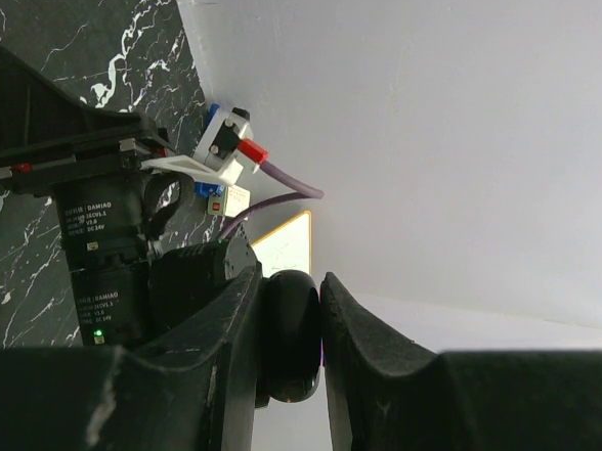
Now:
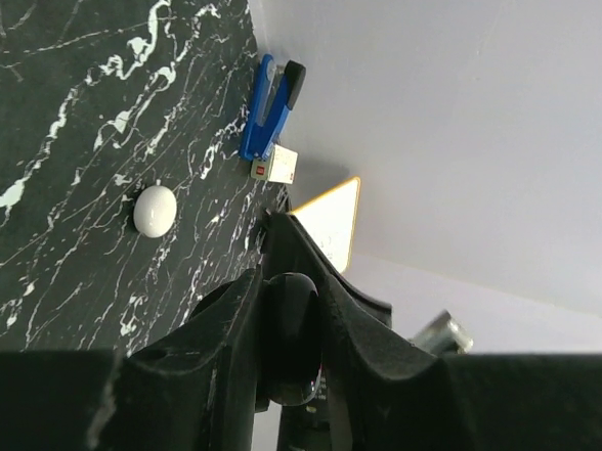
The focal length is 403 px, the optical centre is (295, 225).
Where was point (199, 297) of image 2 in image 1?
hidden
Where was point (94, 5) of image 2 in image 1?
[63, 56]
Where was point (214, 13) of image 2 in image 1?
[164, 67]
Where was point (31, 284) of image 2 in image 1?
[8, 294]
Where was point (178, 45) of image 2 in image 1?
[134, 92]
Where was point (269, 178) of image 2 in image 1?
[225, 213]
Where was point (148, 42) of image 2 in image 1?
[109, 88]
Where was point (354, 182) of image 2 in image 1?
[306, 216]
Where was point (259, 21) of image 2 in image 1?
[204, 76]
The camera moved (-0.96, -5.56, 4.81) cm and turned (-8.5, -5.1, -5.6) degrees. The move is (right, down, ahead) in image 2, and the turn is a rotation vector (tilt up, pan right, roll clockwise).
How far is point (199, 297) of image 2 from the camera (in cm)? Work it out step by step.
Match in image 1: hidden, so can't triangulate
Depth ≈ 53.9 cm
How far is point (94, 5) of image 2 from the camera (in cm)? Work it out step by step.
Match in image 1: (63, 56)
Lens distortion: small
Corrected for the turn = (63, 56) rotated by (8.5, 5.1, 5.6) degrees = (113, -31)
Shift in y = -31 - 5 = -36 px
Pixels from centre = -31 - 225 = -256 px
Depth = (focal length · move down - pixels from centre · move ahead) / shift = (403 · (-5.56) - (-256) · 4.81) / (-36) = (-2240.68 - (-1231.36)) / (-36) = -1009.32 / (-36) = 28.0 cm
